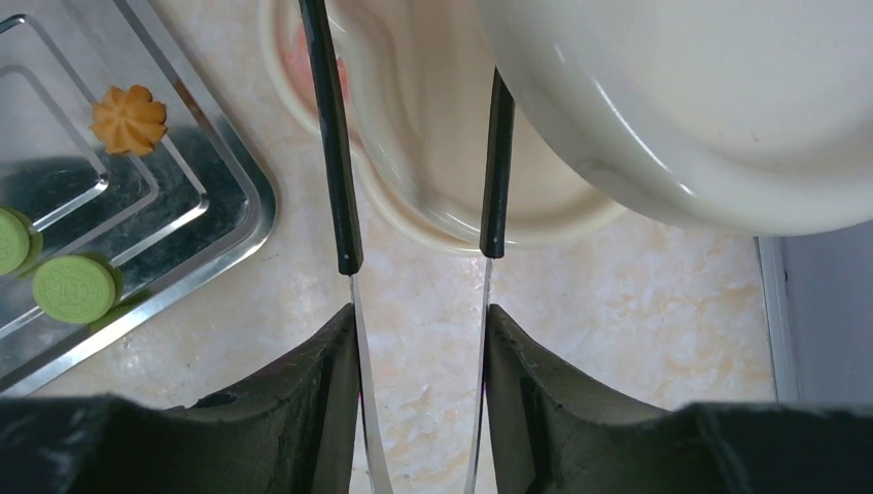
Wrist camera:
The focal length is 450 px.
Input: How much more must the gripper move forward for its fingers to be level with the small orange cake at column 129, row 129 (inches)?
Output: 6.0 inches in the pointing direction.
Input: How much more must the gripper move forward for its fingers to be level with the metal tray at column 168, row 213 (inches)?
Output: 5.0 inches in the pointing direction.
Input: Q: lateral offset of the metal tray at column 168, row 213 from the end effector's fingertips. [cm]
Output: Probably 17.3 centimetres left.
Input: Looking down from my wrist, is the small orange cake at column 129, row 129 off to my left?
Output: yes
